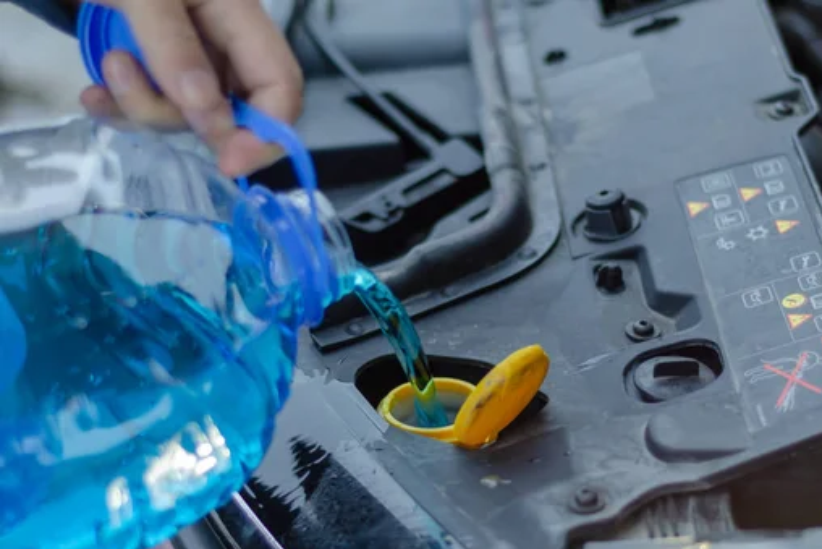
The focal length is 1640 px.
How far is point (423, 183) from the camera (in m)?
0.954
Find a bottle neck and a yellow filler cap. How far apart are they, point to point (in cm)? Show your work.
Bottle neck: pixel (309, 248), depth ≈ 71.9 cm
Yellow filler cap: pixel (476, 402), depth ≈ 72.6 cm
Offset in the image plane ≈ 9.9 cm
Depth offset = 72.6 − 71.9 = 0.7 cm
Distance = √(offset in the image plane² + depth offset²) = √(9.9² + 0.7²) = 9.9 cm
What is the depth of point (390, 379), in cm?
82.0
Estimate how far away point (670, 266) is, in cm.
82.5
